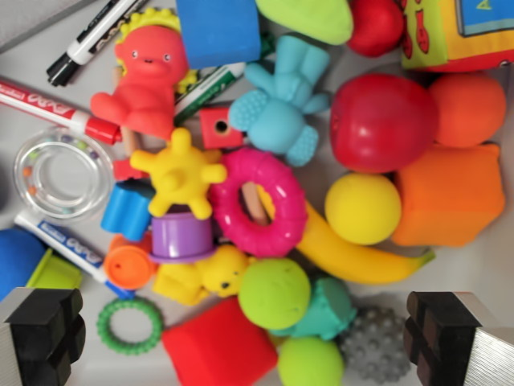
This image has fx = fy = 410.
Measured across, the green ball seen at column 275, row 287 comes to 2.3 inches.
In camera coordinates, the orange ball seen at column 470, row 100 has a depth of 11.8 inches.
